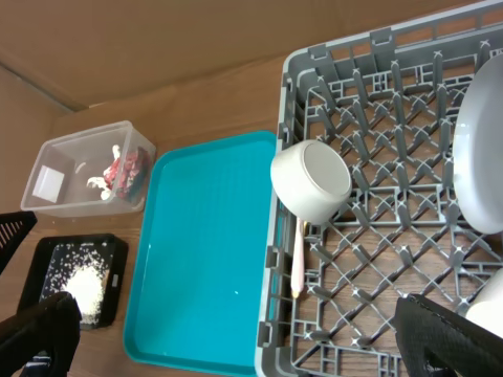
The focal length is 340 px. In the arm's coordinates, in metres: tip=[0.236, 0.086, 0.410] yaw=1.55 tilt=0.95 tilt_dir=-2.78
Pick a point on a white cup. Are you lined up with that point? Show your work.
White cup: pixel (310, 177)
Where the gripper would land if lowered straight down: (386, 334)
Offset right in the picture ≈ -0.050 m
Offset up in the picture ≈ 0.181 m
Picture right, in the arm's axes = (cos(yaw), sin(yaw)) = (cos(1.55), sin(1.55)) = (0.021, 1.000)
Picture up, in the arm's axes = (-sin(yaw), cos(yaw)) = (-1.000, 0.021)
Move = offset right × picture right + offset up × picture up = -0.050 × (0.021, 1.000) + 0.181 × (-1.000, 0.021) = (-0.182, -0.046) m
Target = tip + move = (0.236, 0.086) + (-0.182, -0.046) = (0.054, 0.040) m
Distance to move = √((-0.182)² + (-0.046)²) = 0.188 m
Lined up (within 0.02 m)? 0.188 ≥ 0.02, so no
